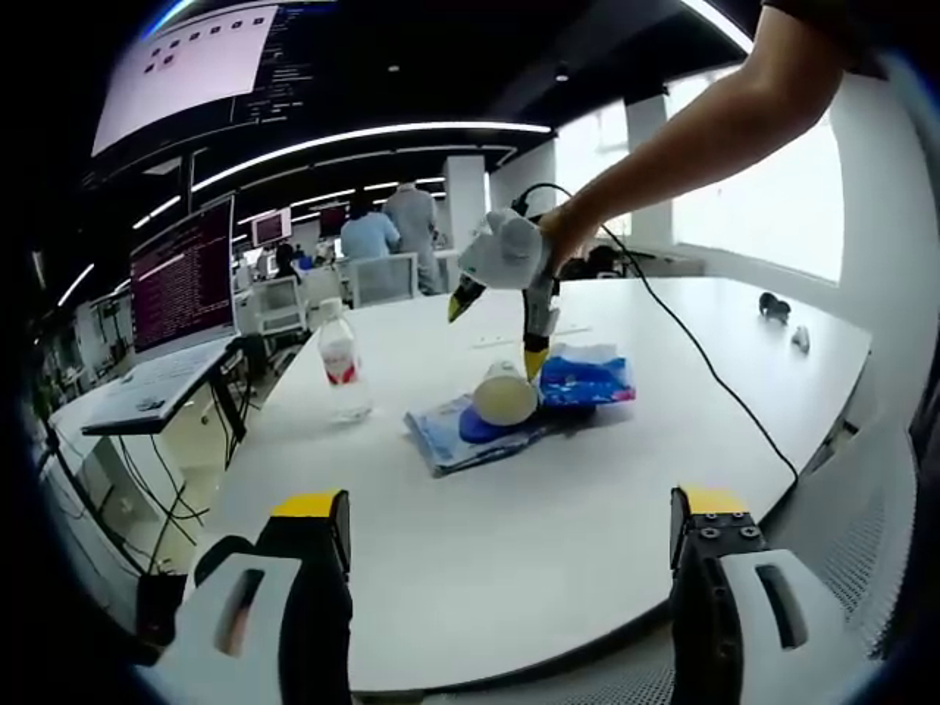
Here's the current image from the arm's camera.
Q1. the depth at the darker blue snack packet?
A) 41.4cm
B) 75.8cm
A1. A) 41.4cm

Q2. the depth at the white paper cup?
A) 17.7cm
B) 37.5cm
A2. B) 37.5cm

Q3. the depth at the white table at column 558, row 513?
A) 6.4cm
B) 3.1cm
C) 13.1cm
D) 26.7cm
A3. D) 26.7cm

Q4. the depth at the pale blue plastic bag?
A) 37.8cm
B) 81.4cm
A4. A) 37.8cm

